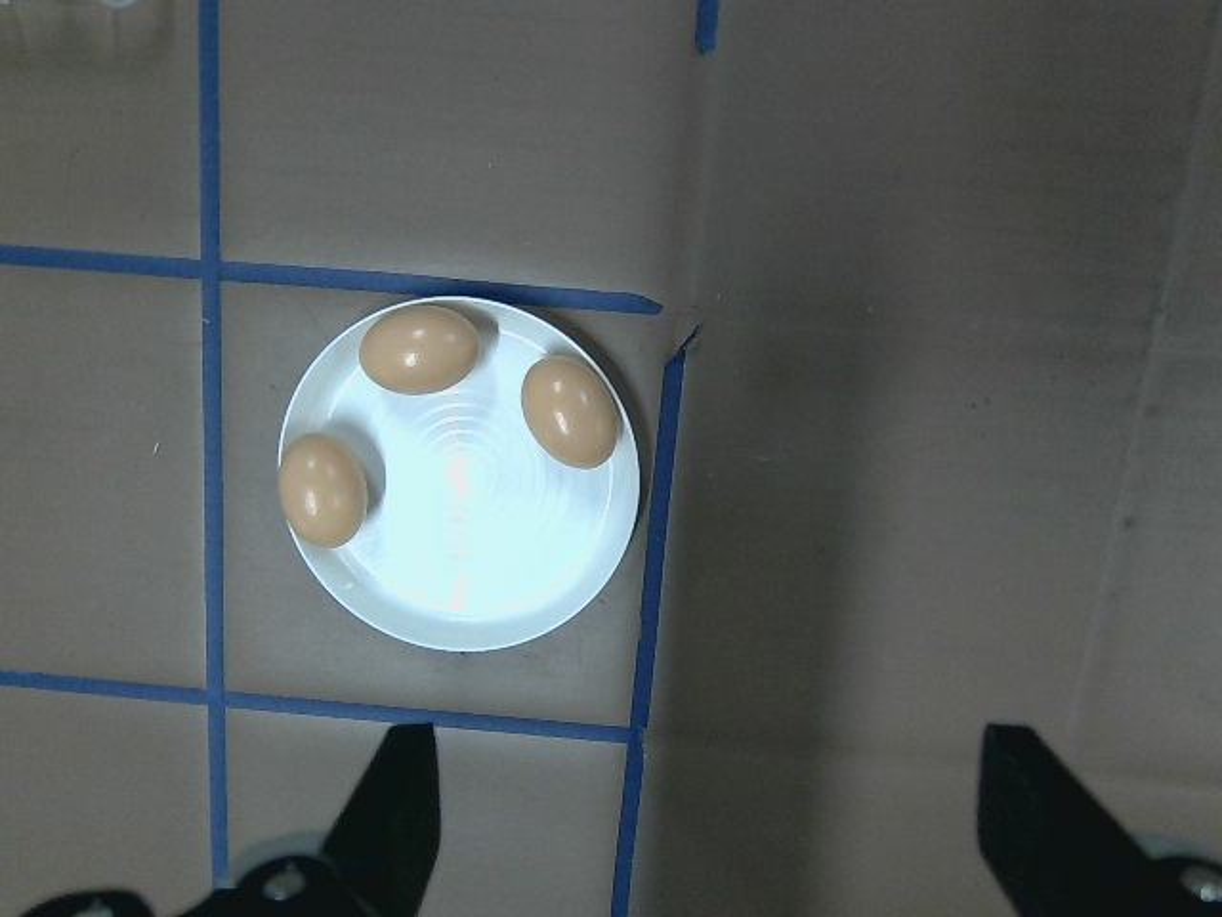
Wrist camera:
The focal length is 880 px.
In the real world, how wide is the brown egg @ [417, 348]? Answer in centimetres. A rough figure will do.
6cm
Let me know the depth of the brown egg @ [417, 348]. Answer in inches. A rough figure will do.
16in
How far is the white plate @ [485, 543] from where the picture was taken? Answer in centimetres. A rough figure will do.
46cm
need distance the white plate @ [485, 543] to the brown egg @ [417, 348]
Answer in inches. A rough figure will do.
4in
